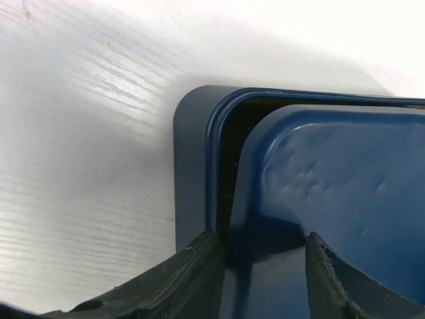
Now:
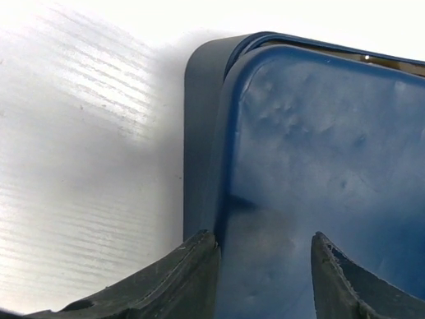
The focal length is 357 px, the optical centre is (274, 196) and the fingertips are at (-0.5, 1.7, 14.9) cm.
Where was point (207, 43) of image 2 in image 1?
[197, 90]
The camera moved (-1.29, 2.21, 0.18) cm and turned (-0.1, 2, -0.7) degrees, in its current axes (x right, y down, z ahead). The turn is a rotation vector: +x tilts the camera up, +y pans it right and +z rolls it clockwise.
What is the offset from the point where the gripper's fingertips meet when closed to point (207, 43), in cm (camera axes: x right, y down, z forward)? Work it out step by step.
In image 1: (197, 90)
Lens distortion: small
Corrected for the turn = (197, 90) rotated by (0.1, -2, 0.7) degrees = (185, 87)
Disparity in y = 87 − 43 = 44 px
Pixels from centre = 87 − 196 = -109 px
Depth = (focal length × move down − pixels from centre × move ahead) / disparity = (357 × 2.21 − (-109) × 0.18) / 44 = (788.97 − (-19.62)) / 44 = 808.59 / 44 = 18.4 cm
Right of the camera = (x − centre x) × depth / focal length = (207 − 274) × 18.4 / 357 = -3.5 cm
Down from the camera = (y − centre y) × depth / focal length = (43 − 196) × 18.4 / 357 = -7.9 cm
Offset = (right, down, depth) − fingertips = (-3.5, -7.9, 18.4) − (-0.5, 1.7, 14.9) = (-3.0, -9.6, 3.5) cm
Would closing now pinch that exact spot? no
